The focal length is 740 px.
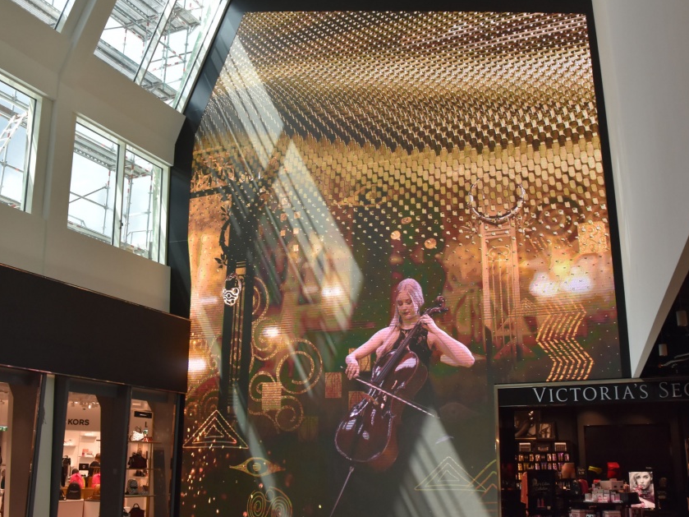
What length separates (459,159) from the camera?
11235mm

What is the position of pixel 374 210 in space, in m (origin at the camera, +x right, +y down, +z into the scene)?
(0.48, -0.75, 11.58)

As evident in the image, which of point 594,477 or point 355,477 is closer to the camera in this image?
point 355,477

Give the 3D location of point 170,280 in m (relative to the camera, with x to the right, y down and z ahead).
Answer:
(-3.05, 0.39, 12.90)

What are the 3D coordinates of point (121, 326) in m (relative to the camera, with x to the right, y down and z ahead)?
(-3.45, 1.05, 11.40)

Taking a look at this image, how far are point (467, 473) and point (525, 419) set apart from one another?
535 cm

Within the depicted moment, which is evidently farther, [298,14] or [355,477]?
[298,14]

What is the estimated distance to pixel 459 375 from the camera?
10532 mm

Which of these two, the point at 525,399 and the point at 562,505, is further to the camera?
the point at 562,505

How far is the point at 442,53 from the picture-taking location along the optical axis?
11768 mm

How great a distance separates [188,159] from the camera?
1335 cm

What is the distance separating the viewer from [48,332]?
10111 millimetres

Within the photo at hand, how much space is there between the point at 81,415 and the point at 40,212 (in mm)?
3549

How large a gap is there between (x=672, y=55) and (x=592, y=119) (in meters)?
7.99

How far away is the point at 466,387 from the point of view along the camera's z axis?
10464 mm

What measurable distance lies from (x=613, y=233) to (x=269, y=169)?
5650 millimetres

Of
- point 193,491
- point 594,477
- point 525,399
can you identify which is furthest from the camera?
point 594,477

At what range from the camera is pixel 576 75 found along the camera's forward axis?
426 inches

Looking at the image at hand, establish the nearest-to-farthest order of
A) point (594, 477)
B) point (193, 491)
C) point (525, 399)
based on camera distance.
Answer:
1. point (525, 399)
2. point (193, 491)
3. point (594, 477)

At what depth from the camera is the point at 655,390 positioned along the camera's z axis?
31.4 ft

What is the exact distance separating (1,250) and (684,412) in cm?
1365

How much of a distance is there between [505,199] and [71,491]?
849 centimetres

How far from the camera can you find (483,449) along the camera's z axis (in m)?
10.2
